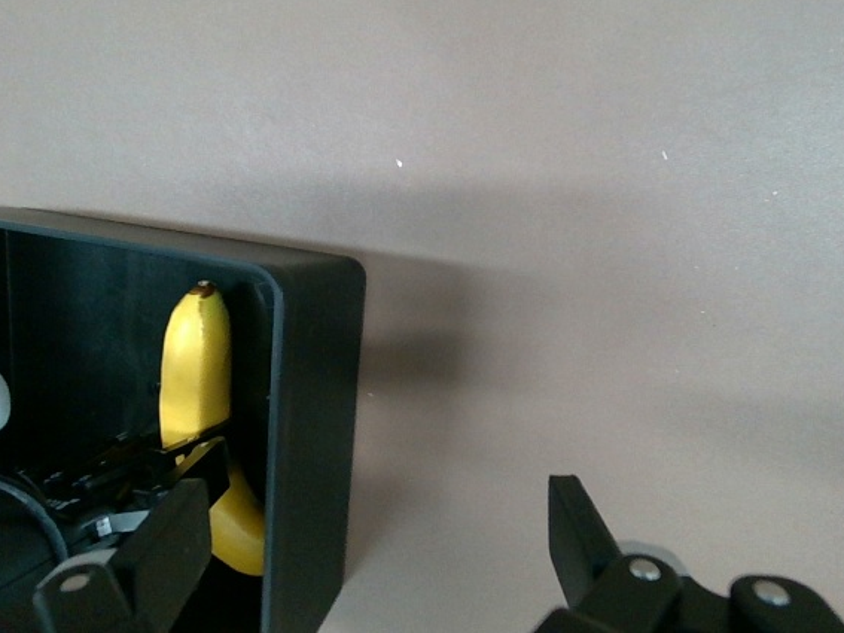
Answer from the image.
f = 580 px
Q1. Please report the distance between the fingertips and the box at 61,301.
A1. 36.5 centimeters

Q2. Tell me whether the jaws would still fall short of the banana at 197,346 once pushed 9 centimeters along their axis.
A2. yep

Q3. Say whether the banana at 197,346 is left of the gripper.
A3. yep

